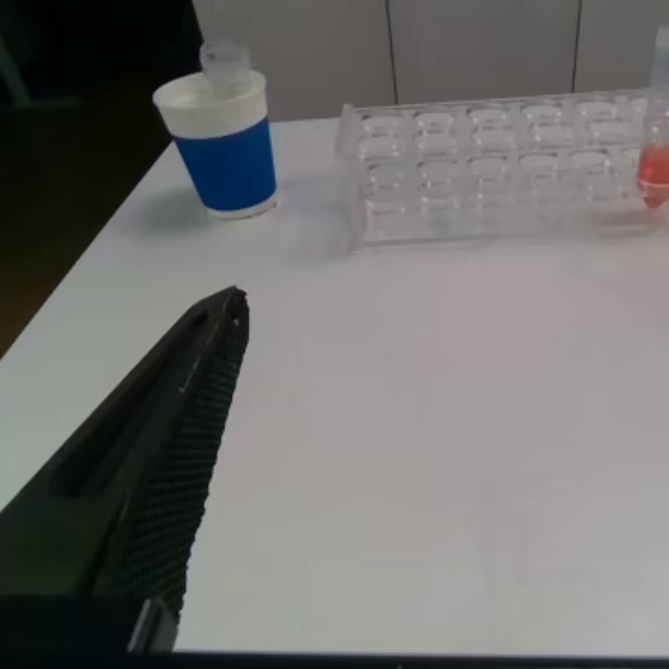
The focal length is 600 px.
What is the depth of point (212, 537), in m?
0.258
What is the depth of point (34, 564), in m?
0.064
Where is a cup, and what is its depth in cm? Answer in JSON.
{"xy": [218, 129], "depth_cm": 40.8}
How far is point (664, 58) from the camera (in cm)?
35.9
